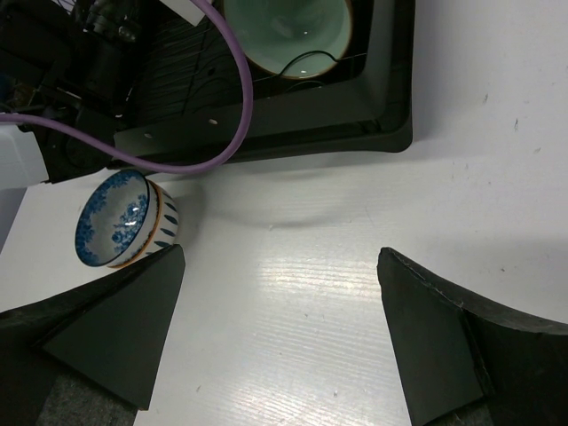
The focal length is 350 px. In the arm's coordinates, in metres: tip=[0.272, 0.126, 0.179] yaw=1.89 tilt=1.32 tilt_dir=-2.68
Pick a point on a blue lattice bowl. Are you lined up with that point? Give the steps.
Blue lattice bowl: pixel (119, 215)
Going straight down, the gripper lands at: (391, 307)
Offset right in the picture ≈ -0.323 m
Offset up in the picture ≈ 0.132 m
Picture right, in the arm's axes = (cos(yaw), sin(yaw)) = (cos(1.89), sin(1.89)) = (-0.314, 0.949)
Picture up, in the arm's axes = (-sin(yaw), cos(yaw)) = (-0.949, -0.314)
Move = offset right × picture right + offset up × picture up = -0.323 × (-0.314, 0.949) + 0.132 × (-0.949, -0.314) = (-0.024, -0.348) m
Goal = tip + move = (0.272, 0.126) + (-0.024, -0.348) = (0.248, -0.222) m
Length of the move = √((-0.024)² + (-0.348)²) = 0.349 m
Lined up (within 0.02 m)? 0.349 ≥ 0.02, so no
